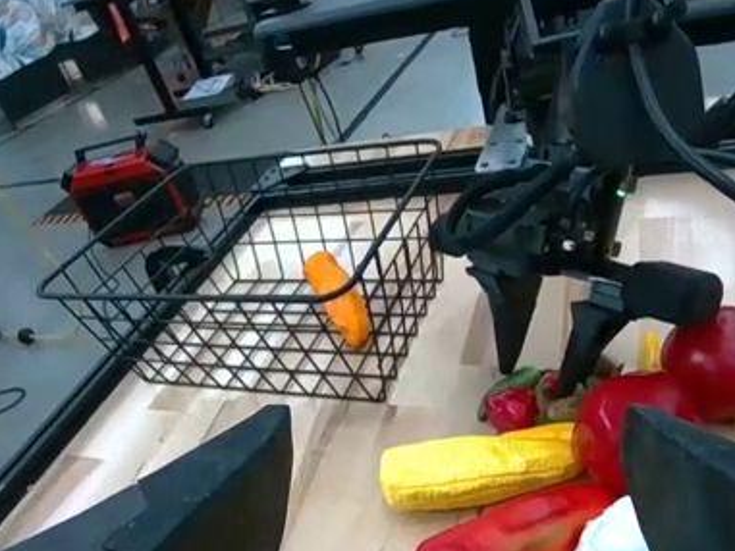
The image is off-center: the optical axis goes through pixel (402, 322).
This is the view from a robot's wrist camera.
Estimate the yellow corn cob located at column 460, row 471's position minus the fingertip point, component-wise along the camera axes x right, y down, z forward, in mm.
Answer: (23, 67, 251)
